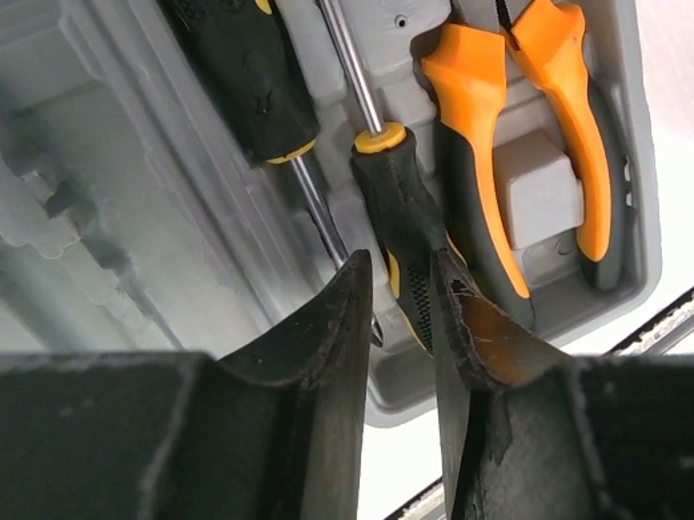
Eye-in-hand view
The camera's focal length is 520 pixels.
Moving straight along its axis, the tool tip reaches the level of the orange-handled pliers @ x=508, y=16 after 4.3 cm.
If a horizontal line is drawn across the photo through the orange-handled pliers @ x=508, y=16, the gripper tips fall below it.
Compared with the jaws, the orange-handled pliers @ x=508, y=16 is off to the right.
